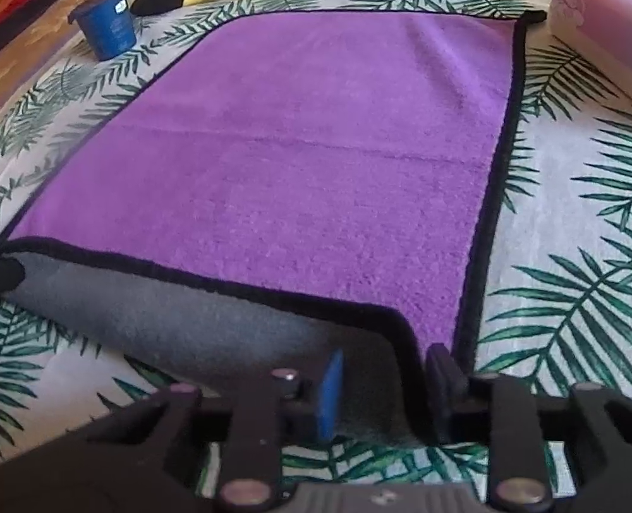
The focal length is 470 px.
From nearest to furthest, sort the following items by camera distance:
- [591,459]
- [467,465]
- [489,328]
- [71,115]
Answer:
[591,459], [467,465], [489,328], [71,115]

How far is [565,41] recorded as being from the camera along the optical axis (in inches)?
11.40

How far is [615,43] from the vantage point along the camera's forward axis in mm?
233

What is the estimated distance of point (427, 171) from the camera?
0.227 meters

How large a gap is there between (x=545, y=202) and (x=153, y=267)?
18.8cm

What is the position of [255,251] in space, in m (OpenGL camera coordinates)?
(-0.028, 0.002, -0.219)

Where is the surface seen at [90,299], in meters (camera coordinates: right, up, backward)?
(-0.109, -0.020, -0.206)

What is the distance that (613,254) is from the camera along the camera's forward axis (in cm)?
17.8

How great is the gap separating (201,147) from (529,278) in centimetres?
20.5

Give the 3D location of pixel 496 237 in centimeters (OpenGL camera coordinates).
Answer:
(8.0, 0.9, -19.8)

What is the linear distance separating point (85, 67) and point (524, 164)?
0.466m

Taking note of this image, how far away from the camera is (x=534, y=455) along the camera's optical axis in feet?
0.201

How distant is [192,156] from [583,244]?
0.734 ft

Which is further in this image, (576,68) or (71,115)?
(71,115)

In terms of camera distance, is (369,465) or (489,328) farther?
(489,328)

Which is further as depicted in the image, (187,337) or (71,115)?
(71,115)

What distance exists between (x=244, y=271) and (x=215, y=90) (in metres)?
0.176

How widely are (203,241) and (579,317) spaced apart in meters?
0.176

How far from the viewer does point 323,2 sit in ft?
1.344

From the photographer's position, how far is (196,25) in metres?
0.442

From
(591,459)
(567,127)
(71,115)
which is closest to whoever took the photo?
(591,459)

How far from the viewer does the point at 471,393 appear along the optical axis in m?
0.095

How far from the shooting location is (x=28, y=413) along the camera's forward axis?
0.613 feet
